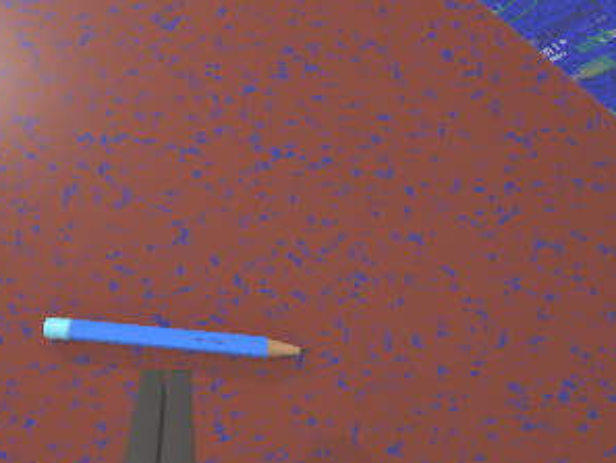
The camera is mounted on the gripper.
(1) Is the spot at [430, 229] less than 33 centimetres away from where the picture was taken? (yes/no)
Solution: Yes
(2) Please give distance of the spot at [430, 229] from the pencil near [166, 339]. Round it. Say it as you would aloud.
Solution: Thirteen centimetres
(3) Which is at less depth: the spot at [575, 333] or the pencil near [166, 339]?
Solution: The pencil near [166, 339]
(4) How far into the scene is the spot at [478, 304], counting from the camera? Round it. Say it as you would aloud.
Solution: Twenty-six centimetres
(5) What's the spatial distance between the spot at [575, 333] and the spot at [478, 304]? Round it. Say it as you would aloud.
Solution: Four centimetres
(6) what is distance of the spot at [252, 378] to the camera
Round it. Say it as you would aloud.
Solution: Twenty-four centimetres
